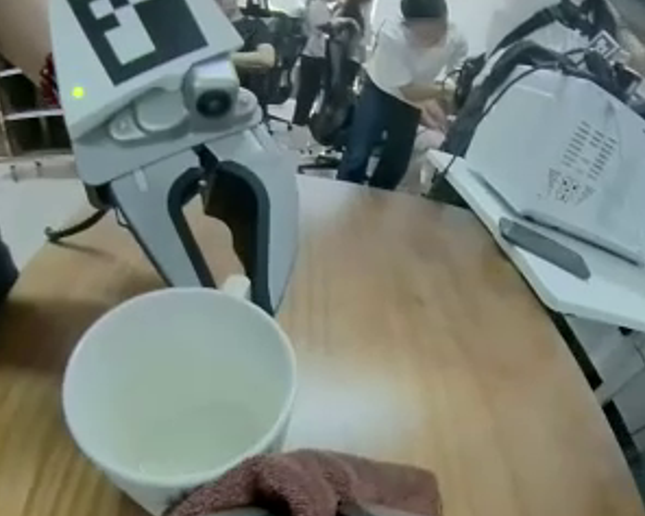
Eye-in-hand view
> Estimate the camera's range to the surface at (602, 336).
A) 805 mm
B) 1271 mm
B
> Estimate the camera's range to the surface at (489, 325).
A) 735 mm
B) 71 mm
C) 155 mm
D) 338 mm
D
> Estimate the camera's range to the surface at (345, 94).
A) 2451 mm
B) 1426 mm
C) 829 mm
A
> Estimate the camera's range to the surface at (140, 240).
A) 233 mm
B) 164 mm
B
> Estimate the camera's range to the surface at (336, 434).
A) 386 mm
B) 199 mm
B
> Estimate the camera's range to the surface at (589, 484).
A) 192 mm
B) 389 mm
A
